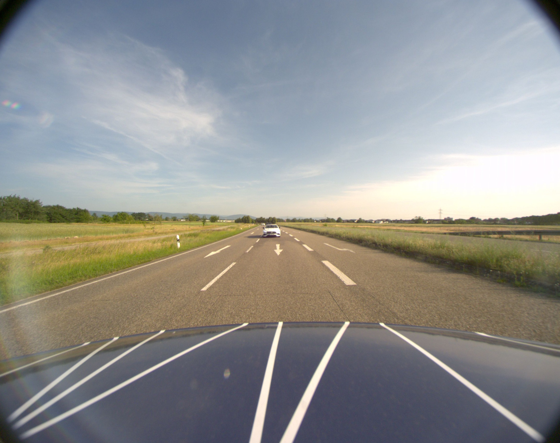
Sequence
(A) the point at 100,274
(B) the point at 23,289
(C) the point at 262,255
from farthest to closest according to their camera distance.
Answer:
(C) the point at 262,255 → (A) the point at 100,274 → (B) the point at 23,289

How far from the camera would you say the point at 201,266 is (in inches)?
319

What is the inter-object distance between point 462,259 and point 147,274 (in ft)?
34.5

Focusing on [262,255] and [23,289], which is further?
[262,255]

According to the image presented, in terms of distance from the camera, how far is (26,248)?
16.9 meters

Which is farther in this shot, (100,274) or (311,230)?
(311,230)

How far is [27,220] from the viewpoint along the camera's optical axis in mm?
67796

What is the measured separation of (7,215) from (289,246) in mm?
113630

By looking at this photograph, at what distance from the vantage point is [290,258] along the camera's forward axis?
29.6ft

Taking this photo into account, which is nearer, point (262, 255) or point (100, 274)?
point (100, 274)

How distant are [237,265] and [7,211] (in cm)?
11569

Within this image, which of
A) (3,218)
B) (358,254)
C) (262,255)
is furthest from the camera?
(3,218)

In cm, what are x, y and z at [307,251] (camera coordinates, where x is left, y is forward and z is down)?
(-150, 1105, 155)

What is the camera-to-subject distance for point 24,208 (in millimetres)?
79056

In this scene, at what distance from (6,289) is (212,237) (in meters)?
17.0

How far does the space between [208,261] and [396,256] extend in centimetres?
853

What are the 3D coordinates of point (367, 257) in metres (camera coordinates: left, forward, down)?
(-3.81, 8.71, 1.51)

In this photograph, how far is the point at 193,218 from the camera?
55934 millimetres

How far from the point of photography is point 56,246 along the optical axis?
18.8 meters

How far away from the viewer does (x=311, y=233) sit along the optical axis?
26.5 meters

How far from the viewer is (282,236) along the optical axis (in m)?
22.9

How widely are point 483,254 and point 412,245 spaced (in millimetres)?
3445

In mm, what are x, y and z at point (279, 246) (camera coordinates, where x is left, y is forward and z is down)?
(144, 13305, 1571)
